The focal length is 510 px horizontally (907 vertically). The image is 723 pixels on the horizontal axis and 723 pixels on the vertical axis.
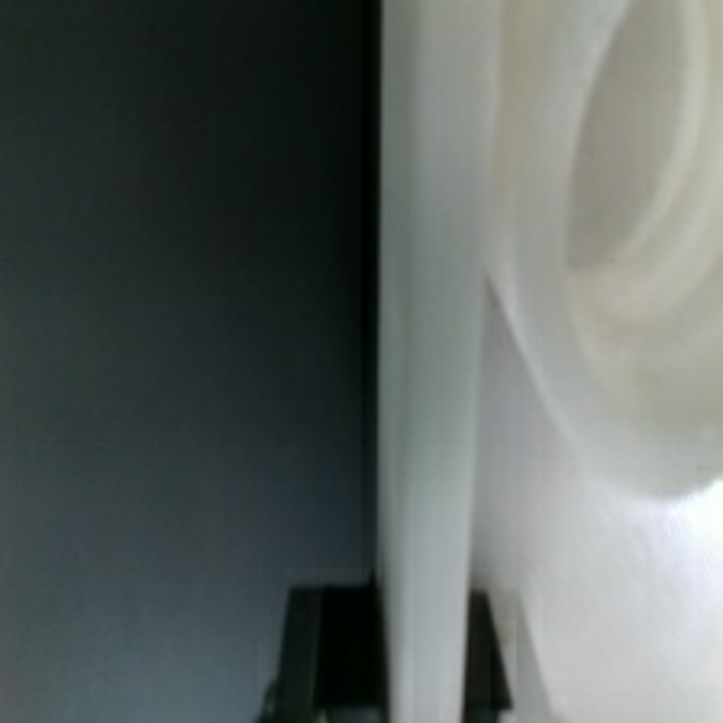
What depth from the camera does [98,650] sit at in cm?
11.8

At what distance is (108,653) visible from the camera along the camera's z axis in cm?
11.8

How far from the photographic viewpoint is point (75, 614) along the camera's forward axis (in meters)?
0.116

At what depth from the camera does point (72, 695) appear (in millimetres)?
120

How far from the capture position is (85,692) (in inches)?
4.73
